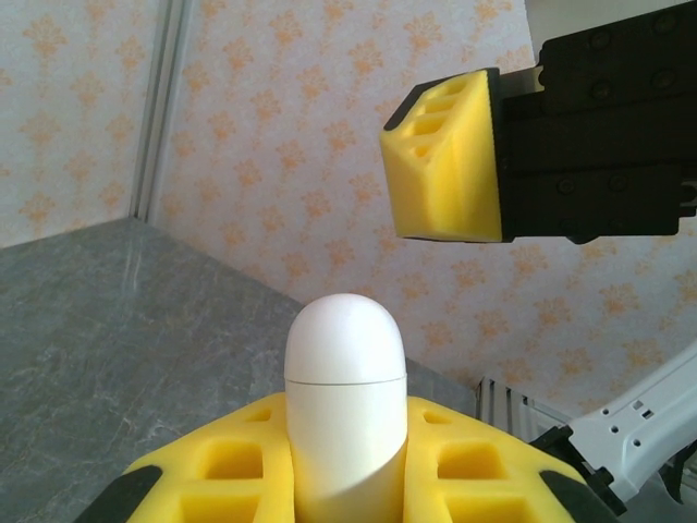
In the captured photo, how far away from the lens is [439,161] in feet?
0.35

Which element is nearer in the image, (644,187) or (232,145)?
(644,187)

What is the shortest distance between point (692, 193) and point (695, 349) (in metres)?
0.33

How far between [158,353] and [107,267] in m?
0.21

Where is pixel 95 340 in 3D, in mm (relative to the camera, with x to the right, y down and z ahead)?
(-298, 94, 511)

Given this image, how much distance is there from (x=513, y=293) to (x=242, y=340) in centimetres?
42.5

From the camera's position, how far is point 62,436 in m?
0.40

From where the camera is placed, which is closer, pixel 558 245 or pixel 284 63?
pixel 558 245

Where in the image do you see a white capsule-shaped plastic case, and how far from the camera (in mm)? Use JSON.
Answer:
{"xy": [345, 361], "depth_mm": 67}

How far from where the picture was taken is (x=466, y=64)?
2.013ft

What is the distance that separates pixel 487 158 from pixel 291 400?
10.2 centimetres

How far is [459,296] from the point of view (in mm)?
712

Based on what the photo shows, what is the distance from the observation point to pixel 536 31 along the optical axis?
156 mm

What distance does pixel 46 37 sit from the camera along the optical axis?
564 mm

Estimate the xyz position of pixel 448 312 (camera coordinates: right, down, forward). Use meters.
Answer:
(0.177, 0.084, 0.725)

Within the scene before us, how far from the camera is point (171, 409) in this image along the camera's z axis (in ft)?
1.52

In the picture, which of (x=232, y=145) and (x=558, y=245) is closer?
(x=558, y=245)

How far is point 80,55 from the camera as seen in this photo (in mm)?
616
